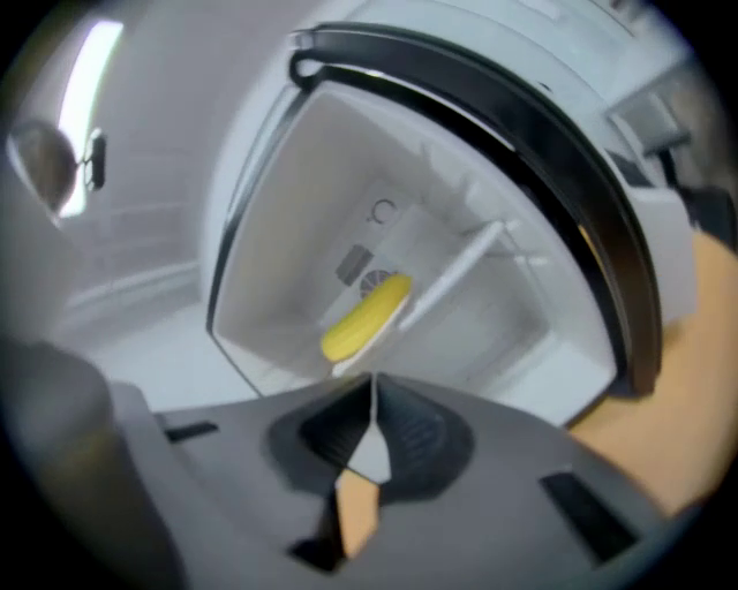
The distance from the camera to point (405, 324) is 0.16 m.
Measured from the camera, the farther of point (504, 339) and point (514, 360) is point (504, 339).
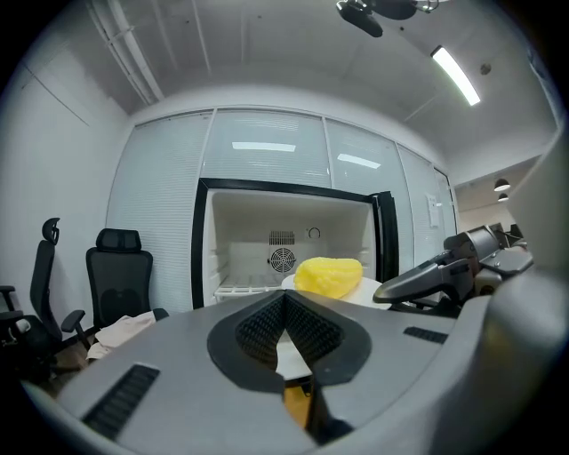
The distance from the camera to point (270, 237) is 0.43 m.
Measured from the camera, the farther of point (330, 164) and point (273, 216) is point (330, 164).
